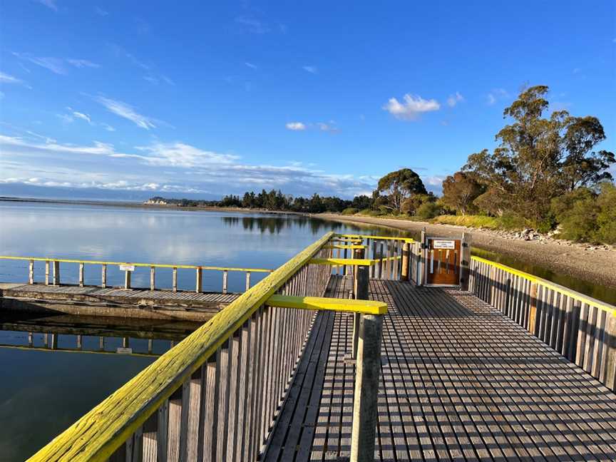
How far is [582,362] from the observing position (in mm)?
4609

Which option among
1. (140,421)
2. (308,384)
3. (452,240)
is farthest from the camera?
(452,240)

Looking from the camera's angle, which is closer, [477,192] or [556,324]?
[556,324]

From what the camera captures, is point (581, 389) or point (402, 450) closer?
point (402, 450)

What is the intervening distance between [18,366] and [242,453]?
1130cm

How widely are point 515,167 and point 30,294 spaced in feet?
141

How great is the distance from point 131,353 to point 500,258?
2593 centimetres

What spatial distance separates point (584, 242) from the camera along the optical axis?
28.1 meters

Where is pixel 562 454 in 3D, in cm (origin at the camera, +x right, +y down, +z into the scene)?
(192, 168, 289)

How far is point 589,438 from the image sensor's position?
3.13 m

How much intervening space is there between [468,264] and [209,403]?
27.4ft

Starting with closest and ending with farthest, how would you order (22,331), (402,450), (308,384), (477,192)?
(402,450) → (308,384) → (22,331) → (477,192)

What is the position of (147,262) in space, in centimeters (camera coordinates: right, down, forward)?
(-1089, 216, 2617)

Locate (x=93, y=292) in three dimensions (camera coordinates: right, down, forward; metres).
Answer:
(-7.30, 2.09, 13.05)

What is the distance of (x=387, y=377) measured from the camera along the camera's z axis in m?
4.14

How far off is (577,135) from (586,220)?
50.6 ft

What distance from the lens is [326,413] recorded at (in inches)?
131

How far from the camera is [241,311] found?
1.93m

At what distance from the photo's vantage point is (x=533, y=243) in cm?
3256

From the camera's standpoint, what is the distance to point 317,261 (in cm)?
427

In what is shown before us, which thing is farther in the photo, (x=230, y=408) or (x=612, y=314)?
(x=612, y=314)

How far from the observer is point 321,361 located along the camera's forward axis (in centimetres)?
445

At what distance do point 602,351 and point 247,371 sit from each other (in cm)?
419
